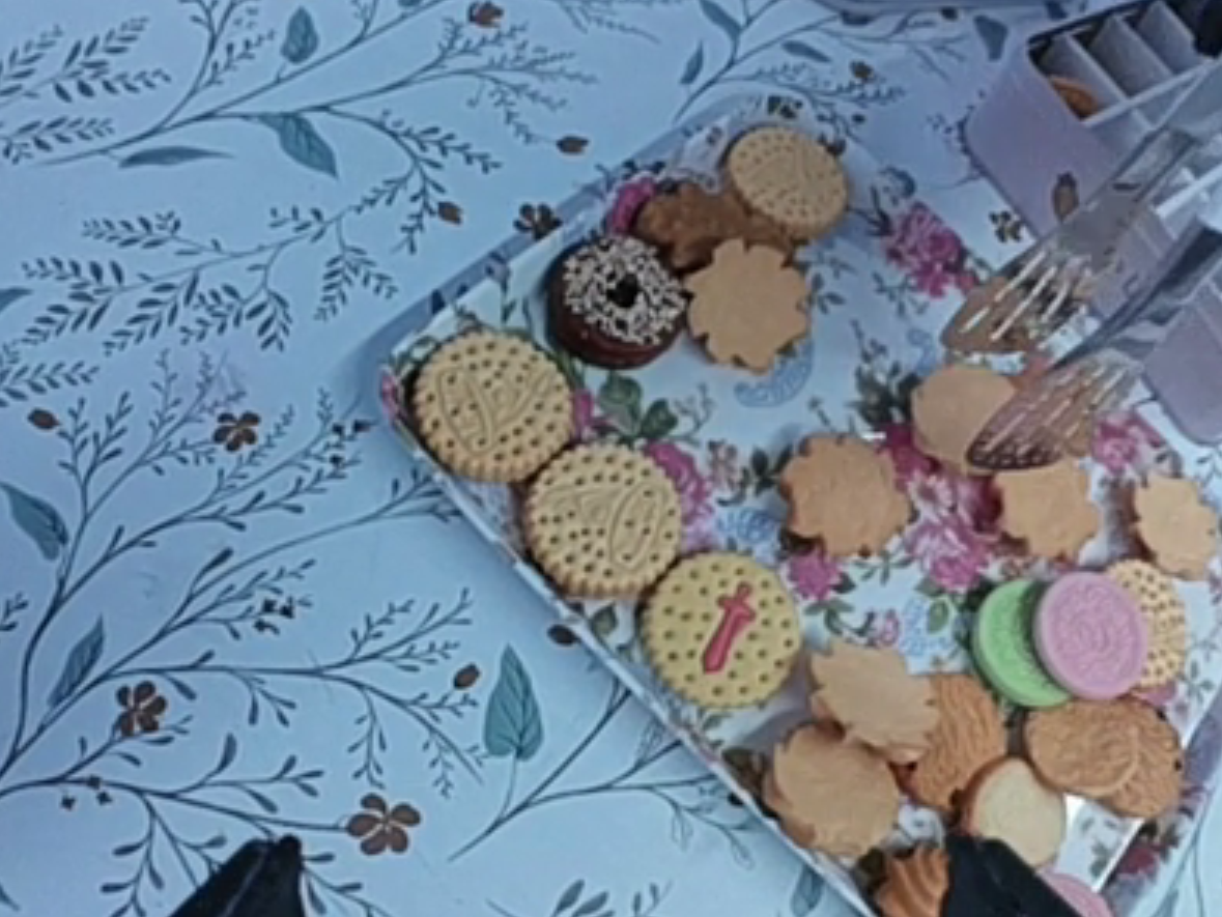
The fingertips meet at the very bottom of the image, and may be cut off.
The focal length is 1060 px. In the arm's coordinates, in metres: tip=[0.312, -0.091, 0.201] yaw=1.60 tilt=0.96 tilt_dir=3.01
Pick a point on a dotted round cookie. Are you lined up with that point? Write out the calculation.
Dotted round cookie: at (716, 626)
Where the gripper would land if it went straight down: (467, 888)
Offset right in the image ≈ 0.069 m
Offset up in the image ≈ 0.077 m
Image right, in the arm's axes = (cos(yaw), sin(yaw)) = (cos(1.60), sin(1.60)) = (-0.029, 1.000)
Image up, in the arm's axes = (-sin(yaw), cos(yaw)) = (-1.000, -0.029)
Move = offset right × image right + offset up × image up = 0.069 × (-0.029, 1.000) + 0.077 × (-1.000, -0.029) = (-0.079, 0.067) m
Target = tip + move = (0.312, -0.091) + (-0.079, 0.067) = (0.233, -0.024) m
Length of the move = √((-0.079)² + 0.067²) = 0.104 m
Lined up (within 0.02 m)? 0.104 ≥ 0.02, so no
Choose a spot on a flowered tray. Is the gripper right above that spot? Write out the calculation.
Flowered tray: at (890, 275)
Where the gripper would land if it went straight down: (467, 888)
Offset right in the image ≈ 0.146 m
Offset up in the image ≈ 0.215 m
Image right, in the arm's axes = (cos(yaw), sin(yaw)) = (cos(1.60), sin(1.60)) = (-0.029, 1.000)
Image up, in the arm's axes = (-sin(yaw), cos(yaw)) = (-1.000, -0.029)
Move = offset right × image right + offset up × image up = 0.146 × (-0.029, 1.000) + 0.215 × (-1.000, -0.029) = (-0.219, 0.140) m
Target = tip + move = (0.312, -0.091) + (-0.219, 0.140) = (0.093, 0.049) m
Length of the move = √((-0.219)² + 0.140²) = 0.260 m
Lined up (within 0.02 m)? 0.260 ≥ 0.02, so no
